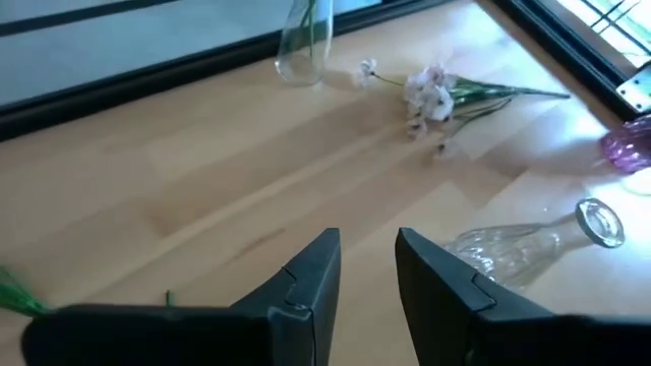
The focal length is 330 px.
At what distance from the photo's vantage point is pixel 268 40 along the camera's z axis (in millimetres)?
391

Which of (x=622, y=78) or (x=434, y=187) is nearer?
(x=434, y=187)

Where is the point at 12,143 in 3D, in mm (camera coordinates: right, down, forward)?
(-273, -37, 282)

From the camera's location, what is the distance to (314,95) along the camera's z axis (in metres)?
0.392

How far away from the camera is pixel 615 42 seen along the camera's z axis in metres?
0.636

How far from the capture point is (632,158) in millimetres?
460

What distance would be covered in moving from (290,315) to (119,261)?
0.267 m

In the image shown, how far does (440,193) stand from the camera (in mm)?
377

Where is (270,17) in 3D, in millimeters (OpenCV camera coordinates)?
(-75, -218, 423)

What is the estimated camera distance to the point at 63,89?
0.300 metres

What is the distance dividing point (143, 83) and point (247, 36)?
13.9 cm

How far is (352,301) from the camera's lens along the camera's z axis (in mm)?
297

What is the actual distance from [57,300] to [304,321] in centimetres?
27.4

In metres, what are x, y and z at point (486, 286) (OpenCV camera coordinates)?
(0.031, 0.020, 0.065)

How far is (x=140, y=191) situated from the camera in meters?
0.292

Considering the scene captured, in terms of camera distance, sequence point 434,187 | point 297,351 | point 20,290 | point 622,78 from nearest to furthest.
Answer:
1. point 297,351
2. point 20,290
3. point 434,187
4. point 622,78

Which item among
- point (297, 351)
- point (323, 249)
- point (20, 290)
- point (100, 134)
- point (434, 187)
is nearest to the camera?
point (297, 351)

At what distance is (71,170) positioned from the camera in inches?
11.22

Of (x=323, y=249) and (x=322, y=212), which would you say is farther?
(x=322, y=212)

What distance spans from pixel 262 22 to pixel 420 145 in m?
0.251

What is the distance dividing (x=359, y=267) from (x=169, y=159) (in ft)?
0.683

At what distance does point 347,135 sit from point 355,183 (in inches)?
2.40

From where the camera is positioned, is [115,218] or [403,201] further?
[403,201]
